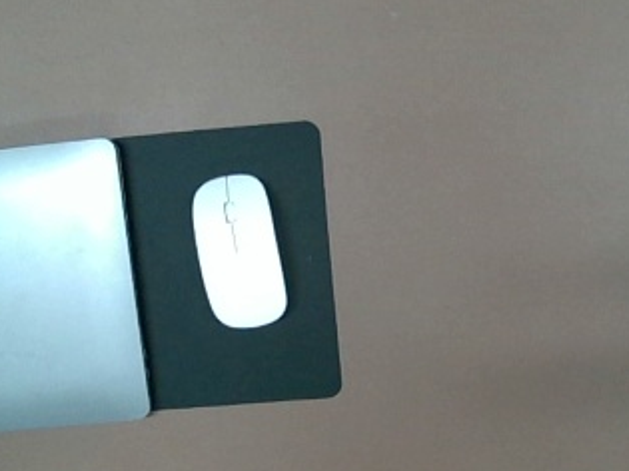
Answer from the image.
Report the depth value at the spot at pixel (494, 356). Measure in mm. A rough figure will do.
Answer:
573 millimetres
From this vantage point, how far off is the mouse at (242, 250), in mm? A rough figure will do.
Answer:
573 millimetres
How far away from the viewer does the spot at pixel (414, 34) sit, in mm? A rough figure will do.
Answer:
569 millimetres
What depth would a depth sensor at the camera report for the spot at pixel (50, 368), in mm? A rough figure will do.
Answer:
596 millimetres
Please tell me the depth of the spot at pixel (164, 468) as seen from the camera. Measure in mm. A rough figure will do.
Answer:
602 millimetres
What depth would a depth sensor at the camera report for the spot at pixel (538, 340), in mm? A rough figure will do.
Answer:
570 millimetres
